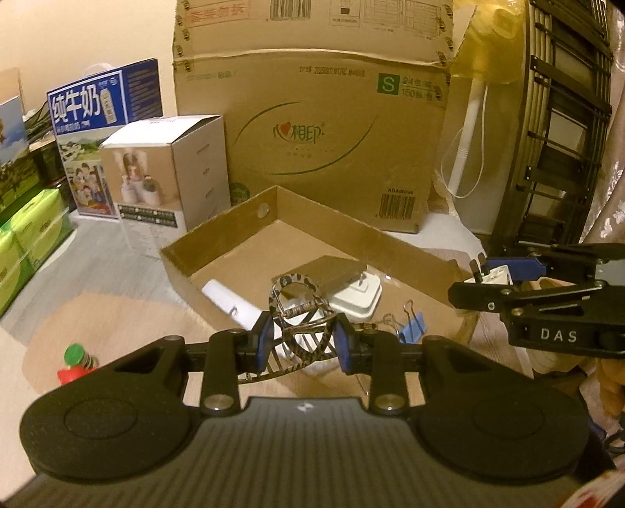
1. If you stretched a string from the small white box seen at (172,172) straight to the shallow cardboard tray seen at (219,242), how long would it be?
12.6 cm.
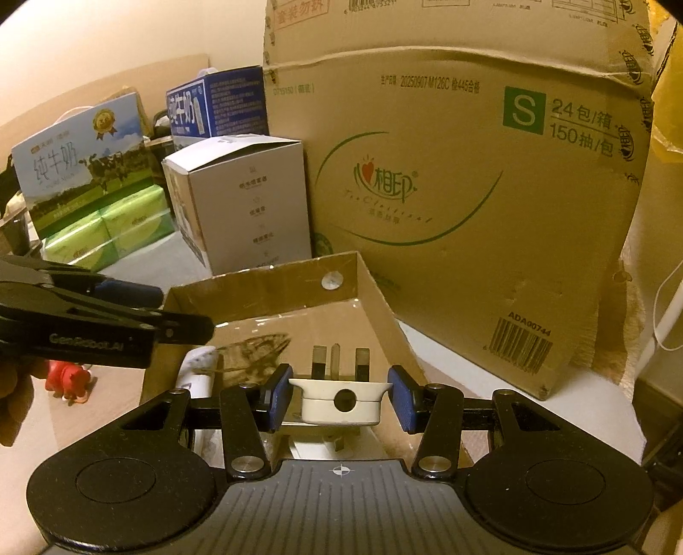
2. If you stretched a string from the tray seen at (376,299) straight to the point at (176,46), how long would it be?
189.4 cm.
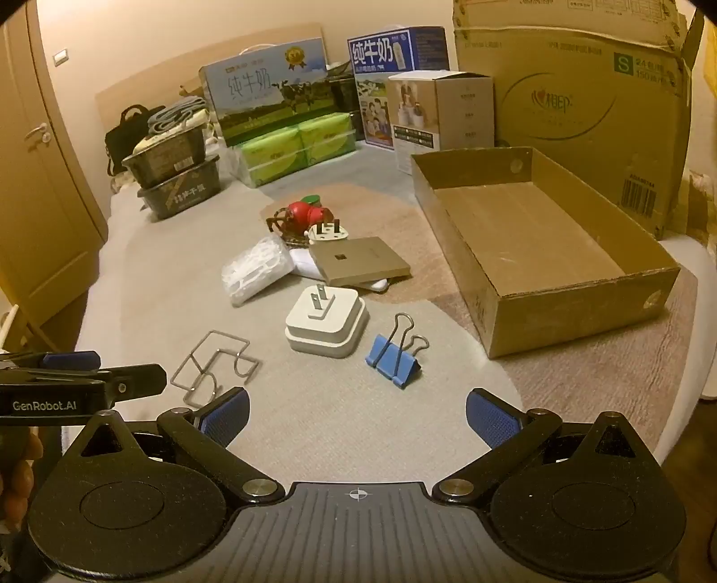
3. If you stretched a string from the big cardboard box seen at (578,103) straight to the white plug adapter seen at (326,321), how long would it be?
46.0 cm.
